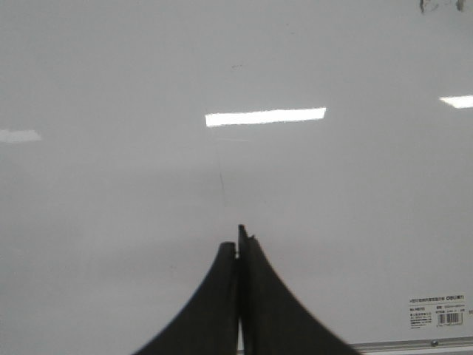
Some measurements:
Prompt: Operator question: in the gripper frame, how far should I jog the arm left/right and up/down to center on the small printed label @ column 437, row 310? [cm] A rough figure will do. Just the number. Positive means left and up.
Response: [-18, -16]

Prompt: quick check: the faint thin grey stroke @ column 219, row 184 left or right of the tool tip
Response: left

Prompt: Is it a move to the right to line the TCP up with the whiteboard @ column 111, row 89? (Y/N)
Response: N

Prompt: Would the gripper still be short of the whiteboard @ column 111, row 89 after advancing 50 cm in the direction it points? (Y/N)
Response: N

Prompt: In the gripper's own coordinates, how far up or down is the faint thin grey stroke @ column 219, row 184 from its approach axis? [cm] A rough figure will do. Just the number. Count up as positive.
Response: -5

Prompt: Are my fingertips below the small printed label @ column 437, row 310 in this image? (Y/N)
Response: N

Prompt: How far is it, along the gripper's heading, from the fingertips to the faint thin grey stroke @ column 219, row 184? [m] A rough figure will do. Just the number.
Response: 0.19

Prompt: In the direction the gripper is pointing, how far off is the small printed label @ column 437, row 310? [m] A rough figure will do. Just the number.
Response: 0.17

